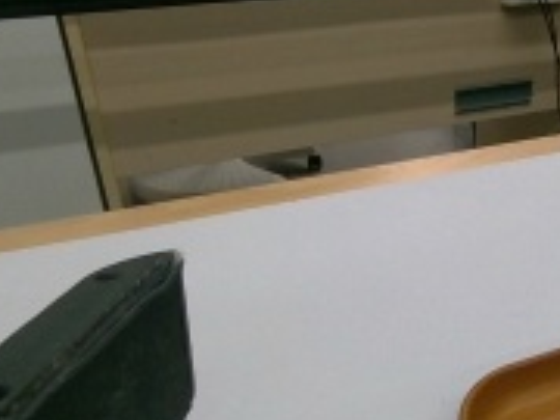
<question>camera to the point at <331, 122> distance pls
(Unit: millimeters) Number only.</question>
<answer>1488</answer>
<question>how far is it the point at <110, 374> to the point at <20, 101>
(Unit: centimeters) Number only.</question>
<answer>132.2</answer>
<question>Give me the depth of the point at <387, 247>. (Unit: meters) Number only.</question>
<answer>0.356</answer>
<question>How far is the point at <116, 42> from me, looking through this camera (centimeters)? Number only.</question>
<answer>133.7</answer>
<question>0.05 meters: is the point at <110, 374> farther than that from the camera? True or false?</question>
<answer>True</answer>
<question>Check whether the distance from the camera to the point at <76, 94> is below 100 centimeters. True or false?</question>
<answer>False</answer>
